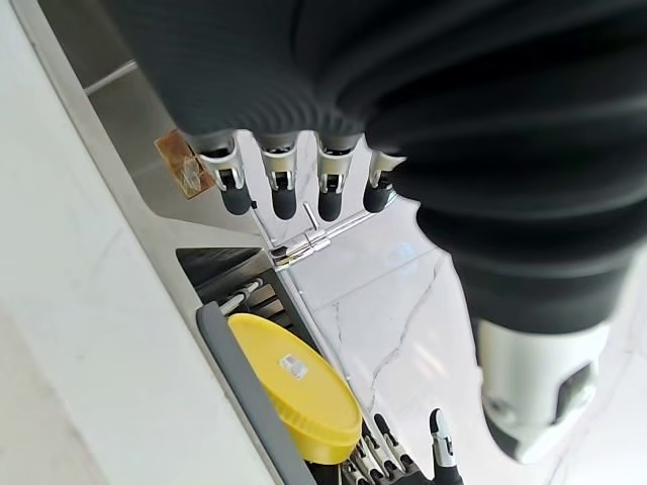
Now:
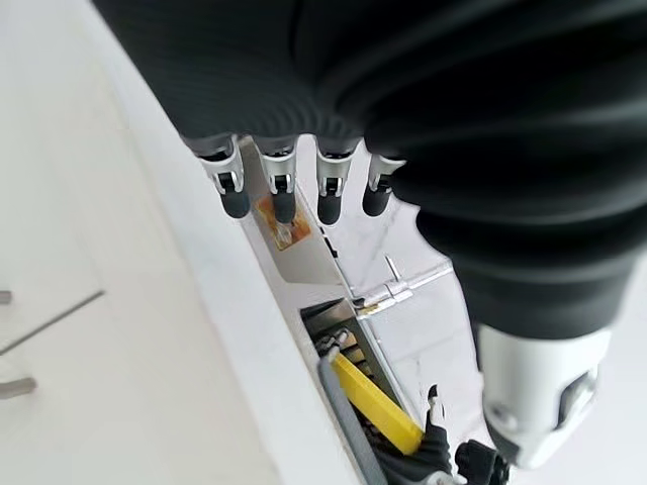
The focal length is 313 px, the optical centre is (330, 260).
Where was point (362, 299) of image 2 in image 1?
[282, 249]
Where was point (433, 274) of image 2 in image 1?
[351, 221]
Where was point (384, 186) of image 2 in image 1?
on the gripper
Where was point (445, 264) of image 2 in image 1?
[363, 211]
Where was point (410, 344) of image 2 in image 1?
[330, 291]
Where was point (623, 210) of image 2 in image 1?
on the gripper
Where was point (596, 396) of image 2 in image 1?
hidden
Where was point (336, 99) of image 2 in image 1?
on the gripper
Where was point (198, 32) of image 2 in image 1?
on the gripper
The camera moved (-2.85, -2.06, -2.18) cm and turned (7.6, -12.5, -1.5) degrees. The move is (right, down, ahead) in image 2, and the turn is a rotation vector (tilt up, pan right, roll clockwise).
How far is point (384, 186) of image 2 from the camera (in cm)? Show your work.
Same point in image 1: it moves with the camera, so can't triangulate
Depth by eye: about 15.4 cm
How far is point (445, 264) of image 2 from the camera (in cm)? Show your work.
Same point in image 1: (363, 211)
Lens distortion: small
With the camera's turn undone = (363, 211) rotated by (-7.6, 12.5, 1.5) degrees = (435, 254)
Shift in x = 435 - 445 = -10 px
Pixels from centre = 435 - 330 = 105 px
Depth = (focal length * move right - pixels from centre * move ahead) / shift = (313 * (-2.85) - 105 * (-2.18)) / (-10) = (-892.05 - (-228.9)) / (-10) = -663.15 / (-10) = 66.3 cm
